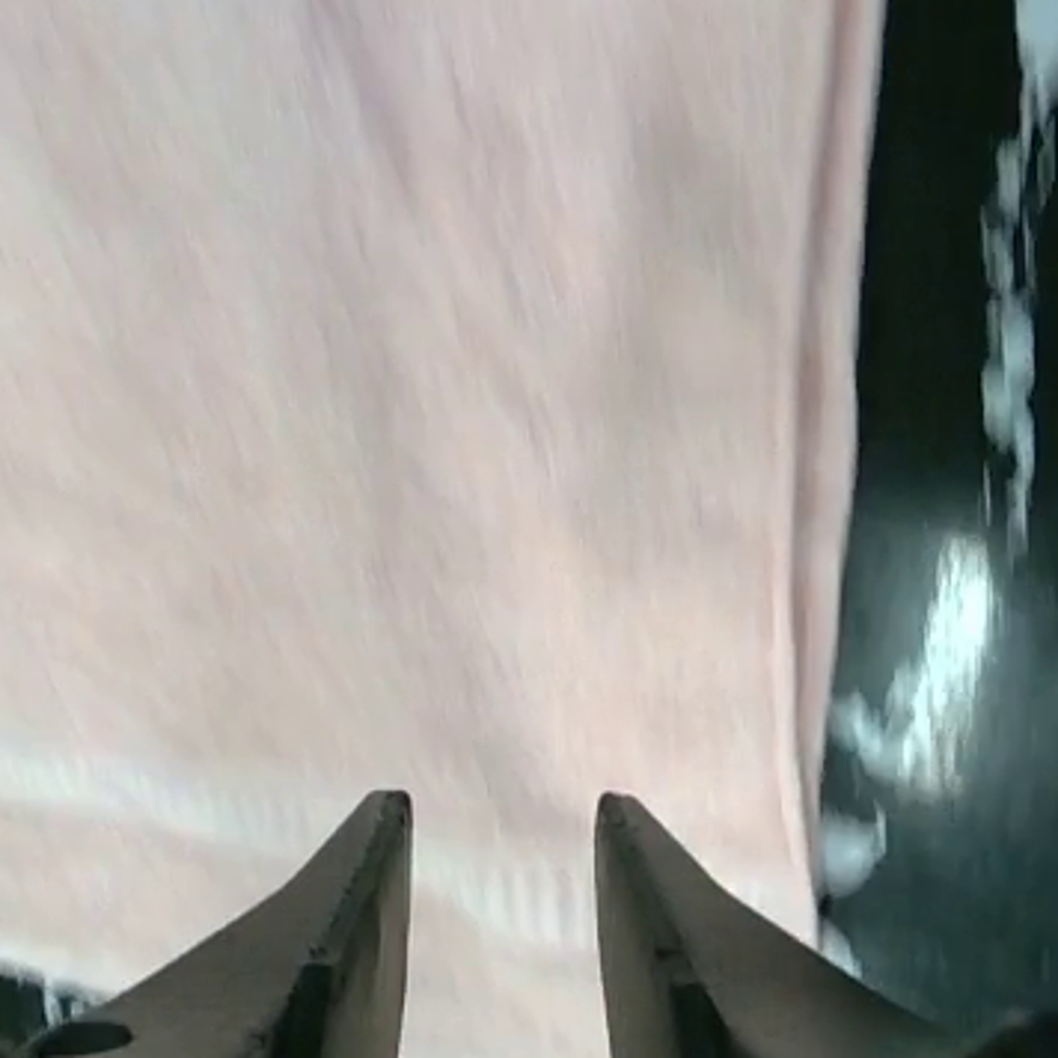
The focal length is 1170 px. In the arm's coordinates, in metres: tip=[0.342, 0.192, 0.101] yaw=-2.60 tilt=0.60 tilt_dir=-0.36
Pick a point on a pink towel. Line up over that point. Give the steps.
Pink towel: pixel (242, 387)
Going straight down, the gripper lands at: (689, 594)
Gap right in the image ~ -0.098 m
Gap up in the image ~ 0.035 m
Image right, in the arm's axes = (cos(yaw), sin(yaw)) = (cos(-2.60), sin(-2.60)) = (-0.857, -0.516)
Image up, in the arm's axes = (-sin(yaw), cos(yaw)) = (0.516, -0.857)
Move = gap right * image right + gap up * image up = -0.098 * (-0.857, -0.516) + 0.035 * (0.516, -0.857) = (0.102, 0.021) m
Target = tip + move = (0.342, 0.192) + (0.102, 0.021) = (0.444, 0.213) m
Length of the move = sqrt(0.102**2 + 0.021**2) = 0.104 m
Already lined up (within 0.02 m)? 0.104 >= 0.02, so no
